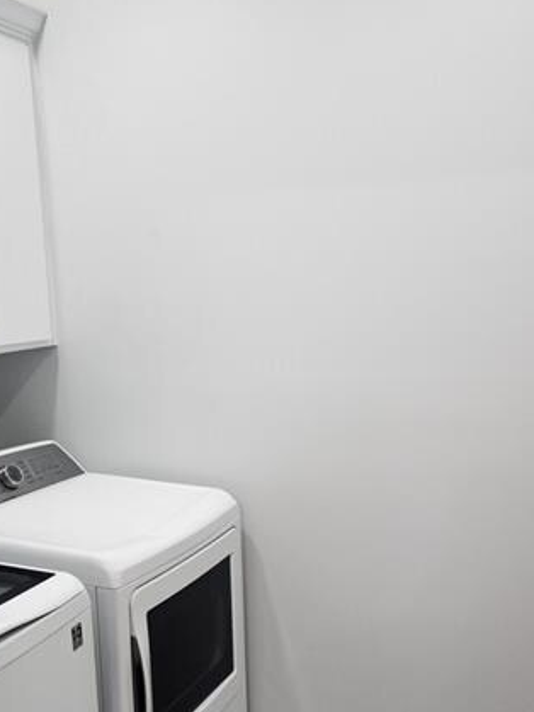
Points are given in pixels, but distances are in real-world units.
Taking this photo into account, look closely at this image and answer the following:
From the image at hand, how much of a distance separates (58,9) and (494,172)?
4.30ft

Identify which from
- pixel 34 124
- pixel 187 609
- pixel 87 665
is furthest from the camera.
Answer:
pixel 34 124

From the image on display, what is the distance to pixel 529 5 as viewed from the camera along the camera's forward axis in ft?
6.59

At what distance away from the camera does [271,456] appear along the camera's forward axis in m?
2.34

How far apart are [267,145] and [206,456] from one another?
88 cm

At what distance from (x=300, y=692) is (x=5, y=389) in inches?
51.5

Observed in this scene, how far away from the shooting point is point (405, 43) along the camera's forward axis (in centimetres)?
212

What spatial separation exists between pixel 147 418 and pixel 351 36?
1183 mm

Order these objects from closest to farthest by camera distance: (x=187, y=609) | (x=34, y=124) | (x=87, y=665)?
1. (x=87, y=665)
2. (x=187, y=609)
3. (x=34, y=124)

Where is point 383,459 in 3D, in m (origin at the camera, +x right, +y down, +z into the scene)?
(0.32, 0.28, 2.23)

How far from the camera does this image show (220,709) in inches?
86.8

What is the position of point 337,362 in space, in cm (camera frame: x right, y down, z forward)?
(19, 2, 225)

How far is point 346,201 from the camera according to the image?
86.7 inches

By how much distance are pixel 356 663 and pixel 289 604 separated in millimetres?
253

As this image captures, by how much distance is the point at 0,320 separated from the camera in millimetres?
2305

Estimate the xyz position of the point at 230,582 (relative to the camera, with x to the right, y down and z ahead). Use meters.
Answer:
(-0.10, 0.63, 2.28)

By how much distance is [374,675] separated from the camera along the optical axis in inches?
90.1

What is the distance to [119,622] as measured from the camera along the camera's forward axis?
69.2 inches

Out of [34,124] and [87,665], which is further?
[34,124]

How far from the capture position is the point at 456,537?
85.5 inches

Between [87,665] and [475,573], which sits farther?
[475,573]

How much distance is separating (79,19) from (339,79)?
2.57 feet
